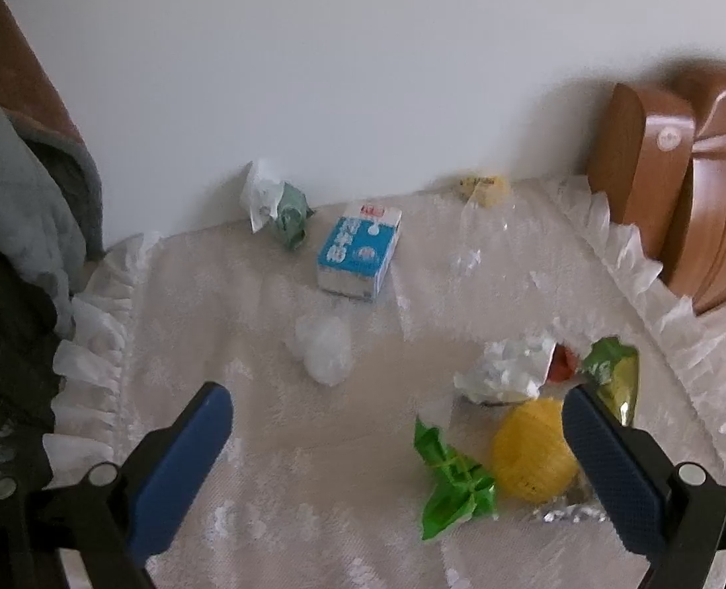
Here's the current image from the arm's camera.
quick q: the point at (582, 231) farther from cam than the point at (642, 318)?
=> Yes
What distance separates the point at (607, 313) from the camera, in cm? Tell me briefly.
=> Roughly 40.4 cm.
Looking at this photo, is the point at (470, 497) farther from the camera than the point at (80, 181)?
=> No
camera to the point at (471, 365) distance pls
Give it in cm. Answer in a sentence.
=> The camera is 37.4 cm from the point at (471, 365).
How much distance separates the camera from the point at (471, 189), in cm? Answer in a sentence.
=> The camera is 51.7 cm from the point at (471, 189).
